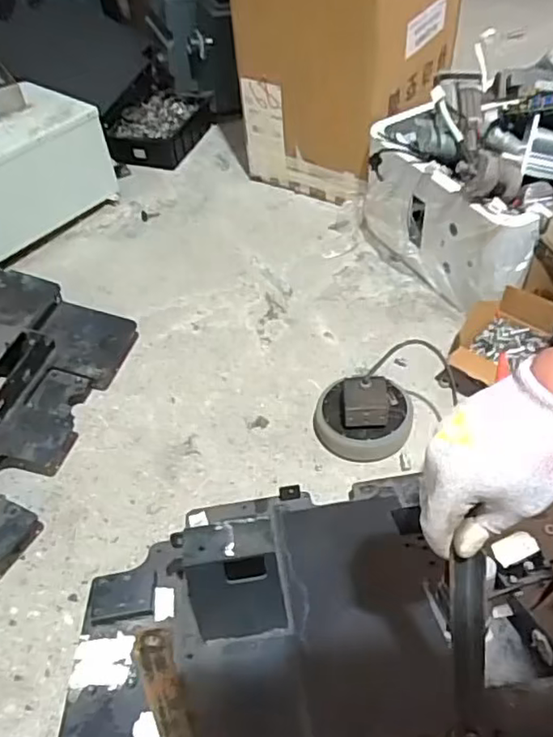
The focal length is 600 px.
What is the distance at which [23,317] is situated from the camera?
3.436 feet

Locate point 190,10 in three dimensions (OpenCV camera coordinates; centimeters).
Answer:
(-19.3, -77.7, 147.2)

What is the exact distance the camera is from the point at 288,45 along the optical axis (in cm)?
117.5

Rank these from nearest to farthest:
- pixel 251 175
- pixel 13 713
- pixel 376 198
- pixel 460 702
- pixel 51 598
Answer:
1. pixel 460 702
2. pixel 13 713
3. pixel 51 598
4. pixel 376 198
5. pixel 251 175

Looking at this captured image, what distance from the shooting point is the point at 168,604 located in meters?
0.711

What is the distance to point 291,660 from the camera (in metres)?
0.572

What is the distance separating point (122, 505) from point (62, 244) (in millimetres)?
661

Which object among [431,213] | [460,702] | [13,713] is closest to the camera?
[460,702]

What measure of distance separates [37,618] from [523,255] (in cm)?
89.6

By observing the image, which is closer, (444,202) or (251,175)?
(444,202)

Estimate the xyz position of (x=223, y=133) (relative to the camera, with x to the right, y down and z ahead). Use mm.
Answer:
(-128, -546, 1546)

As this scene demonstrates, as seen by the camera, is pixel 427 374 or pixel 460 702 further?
pixel 427 374

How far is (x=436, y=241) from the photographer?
3.610 ft

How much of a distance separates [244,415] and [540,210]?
1.797ft

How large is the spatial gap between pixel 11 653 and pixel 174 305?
26.65 inches

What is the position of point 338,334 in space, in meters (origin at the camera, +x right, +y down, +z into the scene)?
(0.109, -0.050, 1.093)

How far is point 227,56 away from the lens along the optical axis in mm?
1504

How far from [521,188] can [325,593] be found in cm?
68.7

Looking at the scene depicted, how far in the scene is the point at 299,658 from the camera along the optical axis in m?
0.574

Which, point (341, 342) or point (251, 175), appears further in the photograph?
point (251, 175)

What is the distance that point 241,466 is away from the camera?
3.004 ft

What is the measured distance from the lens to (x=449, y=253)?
3.525 ft

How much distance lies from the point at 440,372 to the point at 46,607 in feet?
2.272
